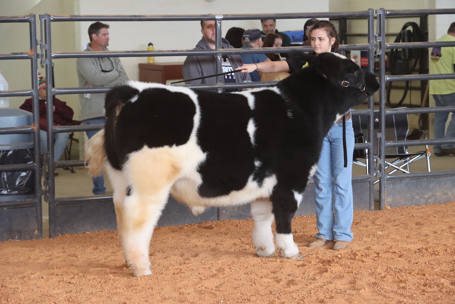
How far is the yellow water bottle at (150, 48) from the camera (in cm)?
1943.0
